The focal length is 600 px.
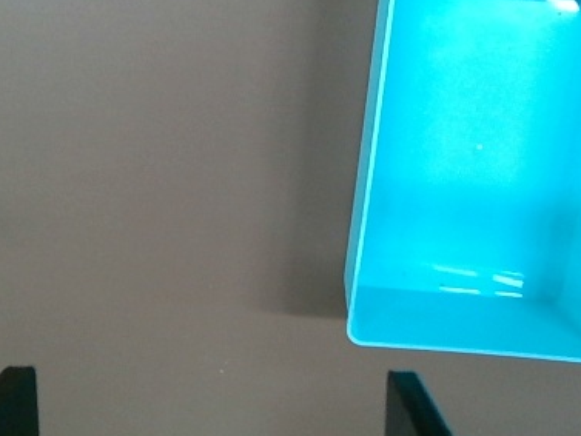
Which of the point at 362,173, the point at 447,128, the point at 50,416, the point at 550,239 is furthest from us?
the point at 50,416

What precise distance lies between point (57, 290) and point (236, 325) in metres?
0.18

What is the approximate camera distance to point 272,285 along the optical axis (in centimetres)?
60.9

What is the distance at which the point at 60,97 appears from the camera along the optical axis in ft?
1.78

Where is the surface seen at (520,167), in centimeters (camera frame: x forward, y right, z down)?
(58.0, 21.9, -5.0)

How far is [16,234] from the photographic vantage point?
580 mm

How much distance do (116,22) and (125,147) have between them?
0.12 m

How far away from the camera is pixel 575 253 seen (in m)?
0.59

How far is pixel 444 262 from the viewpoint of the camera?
0.61 m

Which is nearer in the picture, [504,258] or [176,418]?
[504,258]

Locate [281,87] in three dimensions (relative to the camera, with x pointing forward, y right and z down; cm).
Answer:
(54.8, -0.9, -12.2)

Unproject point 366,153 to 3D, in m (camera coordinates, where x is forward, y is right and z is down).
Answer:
(0.511, 0.064, -0.056)

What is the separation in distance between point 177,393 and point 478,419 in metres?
0.32

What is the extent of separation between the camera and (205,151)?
56.4 centimetres

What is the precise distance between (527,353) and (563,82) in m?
0.25

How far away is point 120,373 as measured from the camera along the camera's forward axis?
63.3 centimetres

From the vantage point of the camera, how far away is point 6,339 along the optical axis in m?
0.61

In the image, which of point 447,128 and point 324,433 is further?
point 324,433

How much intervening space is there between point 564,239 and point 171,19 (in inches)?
17.03

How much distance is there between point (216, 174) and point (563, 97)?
33.3 cm

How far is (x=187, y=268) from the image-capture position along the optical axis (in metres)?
0.60

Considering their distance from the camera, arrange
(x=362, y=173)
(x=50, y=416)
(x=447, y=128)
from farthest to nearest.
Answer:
1. (x=50, y=416)
2. (x=447, y=128)
3. (x=362, y=173)
